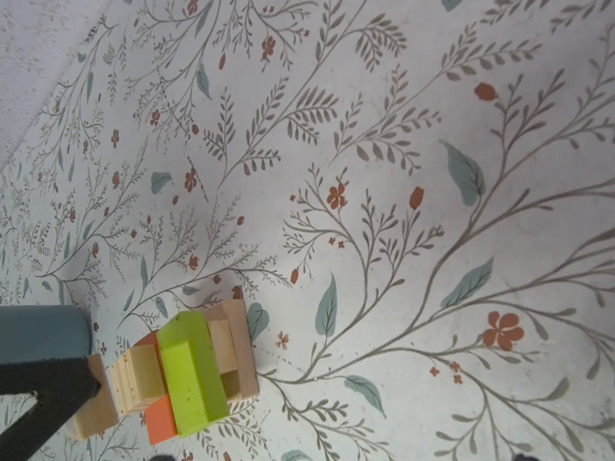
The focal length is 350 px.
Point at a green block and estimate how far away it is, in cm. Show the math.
Location: (195, 389)
Edges: (175, 315), (205, 428)
Size in the image = sqrt((205 - 175)^2 + (428 - 315)^2) = 117 px
Physical size ≈ 6.0 cm
Depth = focal length * physical size / size in the image = 350 * 6.0 / 117 = 17.9 cm
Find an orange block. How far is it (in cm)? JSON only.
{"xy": [160, 422], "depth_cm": 20.5}
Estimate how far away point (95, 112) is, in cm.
37.4
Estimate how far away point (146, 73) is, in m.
0.317
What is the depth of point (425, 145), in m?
0.167
